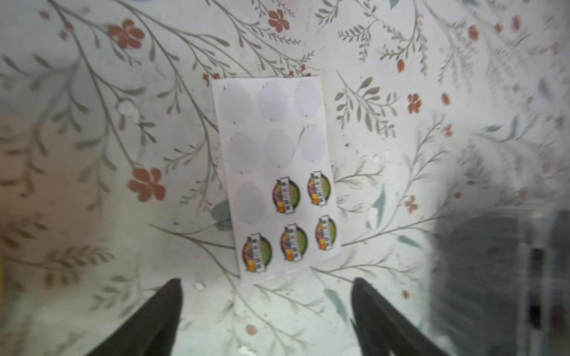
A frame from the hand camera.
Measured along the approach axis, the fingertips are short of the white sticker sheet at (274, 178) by 0.05 m.
